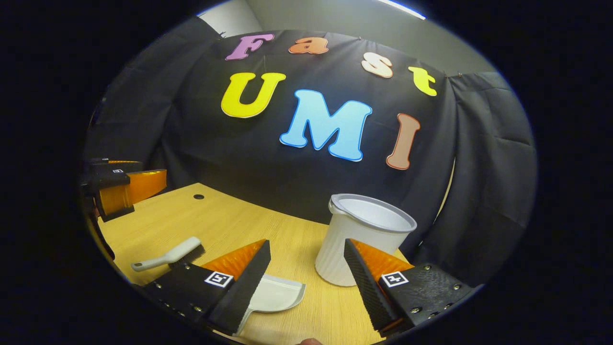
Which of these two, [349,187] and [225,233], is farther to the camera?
[349,187]

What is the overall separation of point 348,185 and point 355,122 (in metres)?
0.322

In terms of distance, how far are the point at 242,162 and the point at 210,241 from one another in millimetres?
434

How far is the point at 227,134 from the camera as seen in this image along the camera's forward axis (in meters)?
0.646

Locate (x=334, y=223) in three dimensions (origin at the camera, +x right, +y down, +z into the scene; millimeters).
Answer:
(58, 116, 318)

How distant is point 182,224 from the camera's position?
34.5cm

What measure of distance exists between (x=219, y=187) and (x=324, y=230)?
581 millimetres

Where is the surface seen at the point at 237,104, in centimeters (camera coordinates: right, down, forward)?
(-34.1, -39.4, 61.1)

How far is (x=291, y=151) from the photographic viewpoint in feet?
2.119

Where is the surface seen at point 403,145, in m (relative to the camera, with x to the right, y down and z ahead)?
(0.450, -0.164, 0.604)

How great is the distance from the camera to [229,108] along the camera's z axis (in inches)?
24.19

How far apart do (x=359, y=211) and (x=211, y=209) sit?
547mm

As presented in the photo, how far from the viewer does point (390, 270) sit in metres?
0.073

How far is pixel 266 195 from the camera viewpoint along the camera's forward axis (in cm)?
69.2

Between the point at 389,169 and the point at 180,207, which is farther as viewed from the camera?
the point at 389,169

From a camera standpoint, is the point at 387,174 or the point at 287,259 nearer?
the point at 287,259

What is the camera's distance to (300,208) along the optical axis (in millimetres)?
696

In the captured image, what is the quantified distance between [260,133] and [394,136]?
0.619 metres

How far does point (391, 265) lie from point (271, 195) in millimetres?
652

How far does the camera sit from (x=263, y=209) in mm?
689

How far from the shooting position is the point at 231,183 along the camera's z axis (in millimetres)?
691
